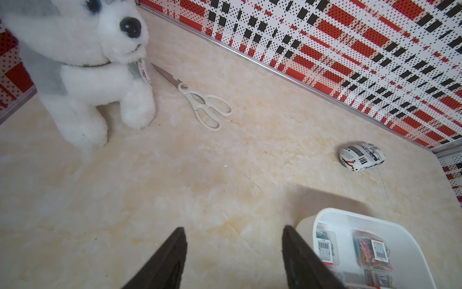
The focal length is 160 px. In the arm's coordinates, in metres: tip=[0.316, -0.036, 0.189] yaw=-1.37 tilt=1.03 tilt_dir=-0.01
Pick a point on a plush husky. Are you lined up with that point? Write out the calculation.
Plush husky: pixel (82, 39)
Where the gripper would land, going straight down: (193, 240)
Offset right in the image ~ -0.134 m
Offset up in the image ~ 0.142 m
Image right, in the arm's axes = (cos(yaw), sin(yaw)) = (cos(-1.37), sin(-1.37)) = (0.199, -0.980)
Image up, in the arm's axes = (-sin(yaw), cos(yaw)) = (0.980, 0.199)
Move = offset right * image right + offset up * image up = -0.134 * (0.199, -0.980) + 0.142 * (0.980, 0.199) = (0.112, 0.160) m
Target = tip + move = (0.316, -0.036) + (0.112, 0.160) = (0.428, 0.124) m
Distance to move = sqrt(0.112**2 + 0.160**2) = 0.195 m
Lined up (within 0.02 m)? 0.195 >= 0.02, so no
